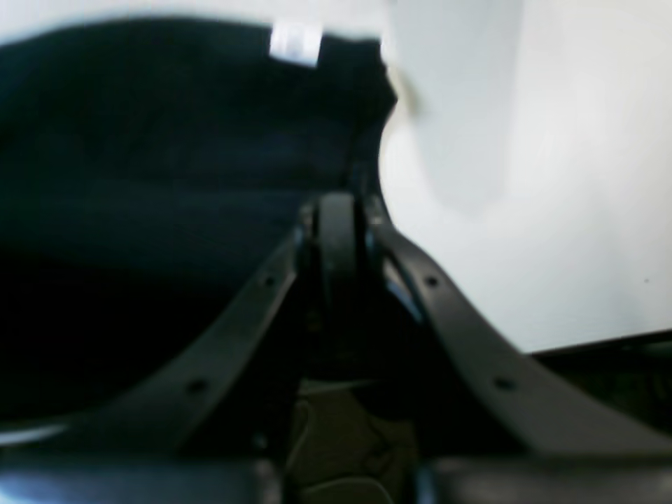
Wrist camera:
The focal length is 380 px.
1. Who is nearer to the camera, the white tag at (296, 43) or the point at (150, 236)?
The point at (150, 236).
2. Is the point at (567, 110) farther from the camera than the point at (244, 95)? Answer yes or no.
Yes.
3. Looking at this photo, what's the depth of the point at (580, 228)? Round it. Say it as you would aloud.
Twenty-seven centimetres.
4. Which one is closer to the lens, the point at (549, 181) or the point at (66, 223), in this image?
The point at (66, 223).
5. What's the z-distance of the point at (449, 63) from the camera? Round it. Say it as you would aloud.
Thirty centimetres.
